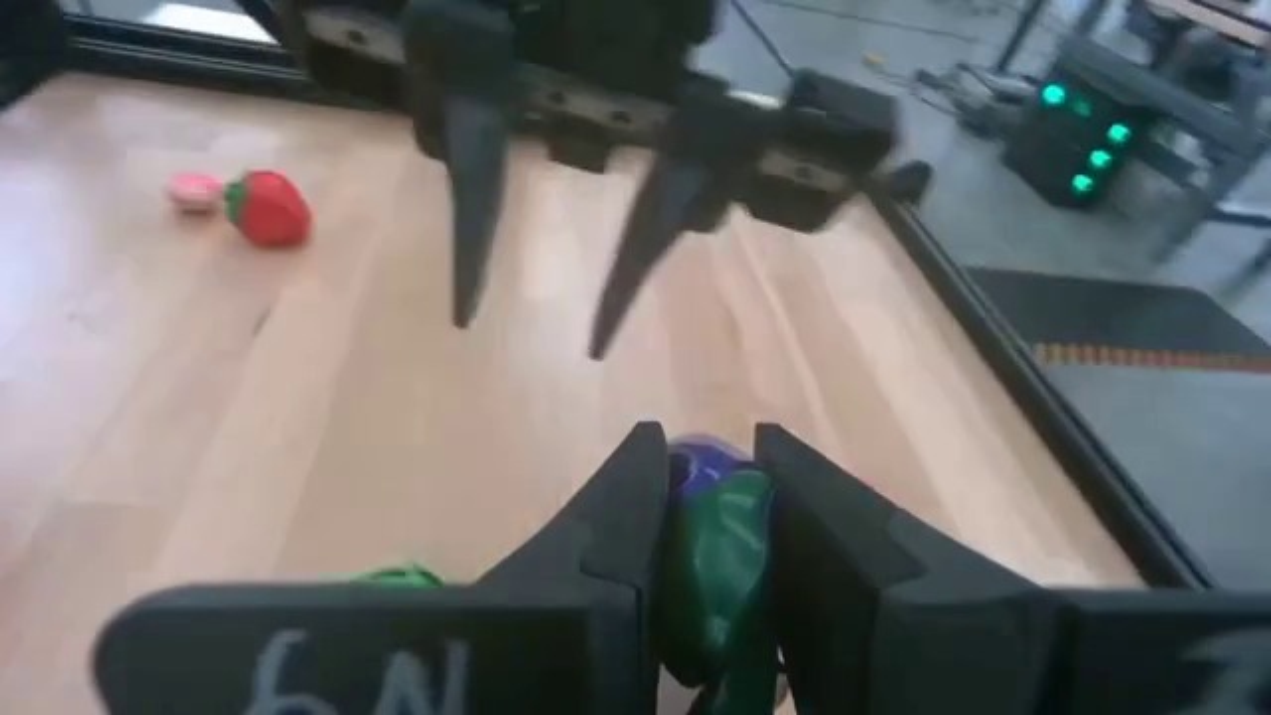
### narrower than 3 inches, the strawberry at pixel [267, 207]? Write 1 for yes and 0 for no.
1

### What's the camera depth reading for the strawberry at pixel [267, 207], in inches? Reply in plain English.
Estimated at 15.4 inches.

